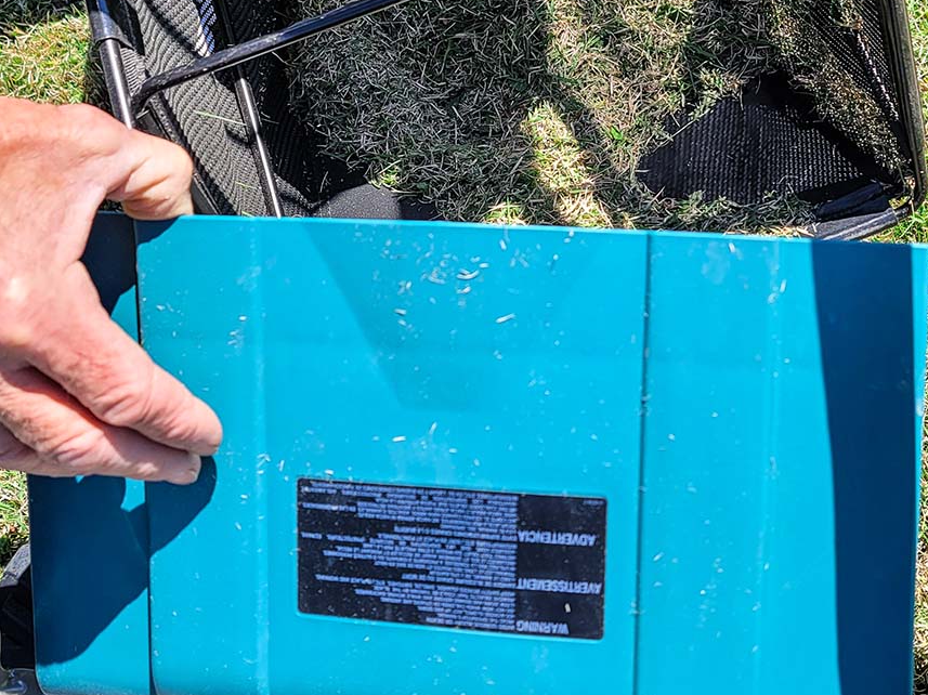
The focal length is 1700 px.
Question: Where along the depth axis is the teal plastic mower cover at x=512, y=494, counting from the camera?
[A] 716 millimetres
[B] 2727 millimetres
[C] 1746 millimetres
[D] 1118 millimetres
Answer: [A]

Question: Where along the depth axis is the warning label sticker at x=452, y=558, counting from the camera?
[A] 306 millimetres
[B] 717 millimetres
[C] 468 millimetres
[D] 200 millimetres
Answer: [B]

Question: The length of the warning label sticker at x=452, y=558 is what?
[A] 129 millimetres
[B] 258 millimetres
Answer: [A]

